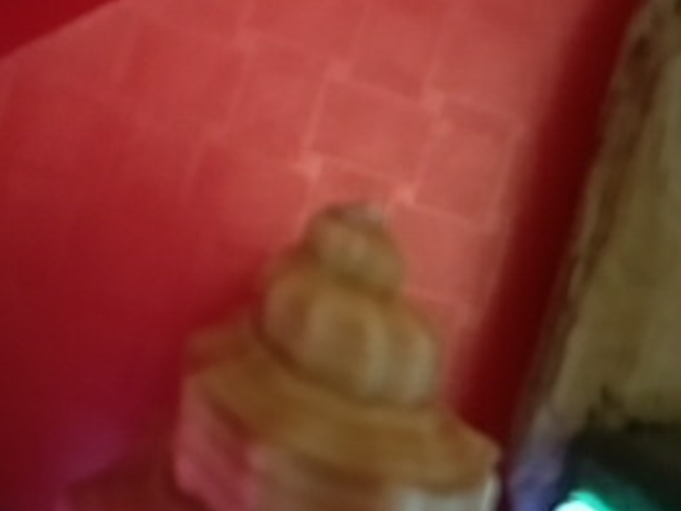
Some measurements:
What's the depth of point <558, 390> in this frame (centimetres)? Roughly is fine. I'd say 6 cm.
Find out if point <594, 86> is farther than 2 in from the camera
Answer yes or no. Yes.
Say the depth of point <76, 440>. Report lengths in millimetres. That's 67 mm.
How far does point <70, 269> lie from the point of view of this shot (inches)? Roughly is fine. Estimated at 3 in.
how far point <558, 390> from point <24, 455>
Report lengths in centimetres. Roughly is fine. Roughly 4 cm in a straight line.
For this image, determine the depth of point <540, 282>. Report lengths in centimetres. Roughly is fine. 7 cm from the camera.
